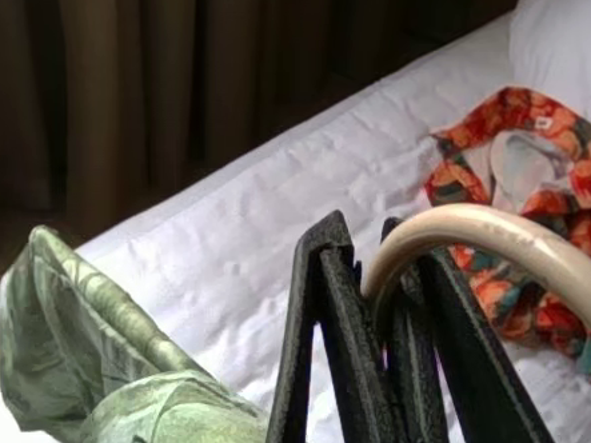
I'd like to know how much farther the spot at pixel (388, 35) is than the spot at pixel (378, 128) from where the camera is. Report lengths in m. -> It's 0.96 meters farther away.
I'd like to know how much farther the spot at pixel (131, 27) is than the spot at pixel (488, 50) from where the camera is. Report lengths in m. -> It's 0.29 meters farther away.
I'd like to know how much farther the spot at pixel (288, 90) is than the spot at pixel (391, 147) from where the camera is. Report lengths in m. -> It's 0.91 meters farther away.
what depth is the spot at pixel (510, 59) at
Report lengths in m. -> Estimated at 1.33 meters.
